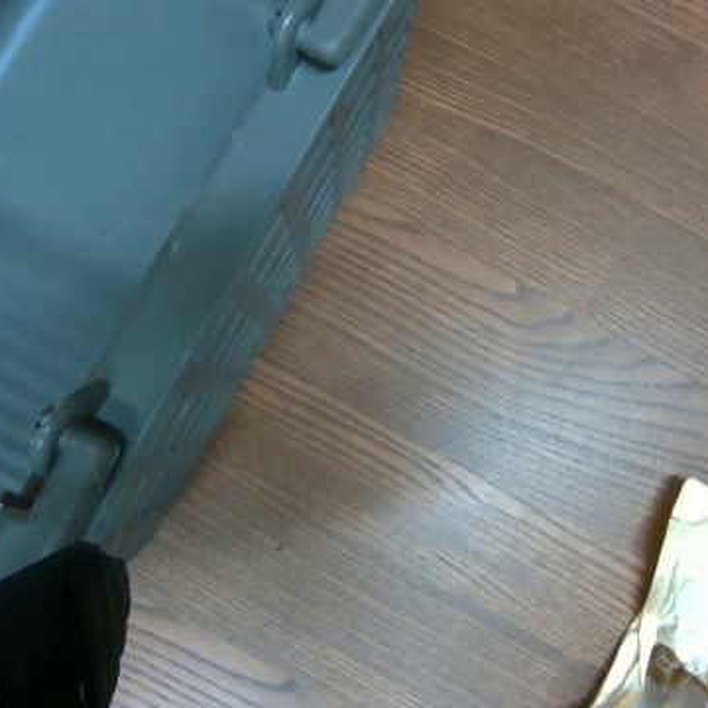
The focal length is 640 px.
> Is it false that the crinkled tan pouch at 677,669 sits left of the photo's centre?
Yes
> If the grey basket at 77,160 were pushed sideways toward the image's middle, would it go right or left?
Right
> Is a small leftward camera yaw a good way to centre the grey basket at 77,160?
Yes
